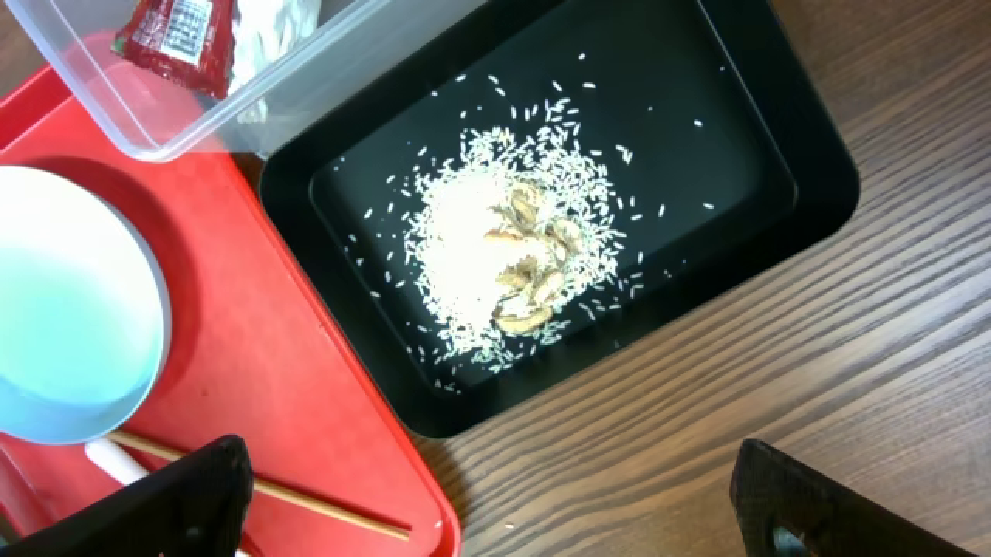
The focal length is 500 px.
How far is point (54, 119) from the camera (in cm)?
31.9
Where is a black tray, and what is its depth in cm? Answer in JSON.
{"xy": [689, 61], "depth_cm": 27.1}
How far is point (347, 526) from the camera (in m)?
0.35
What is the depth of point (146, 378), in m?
0.34
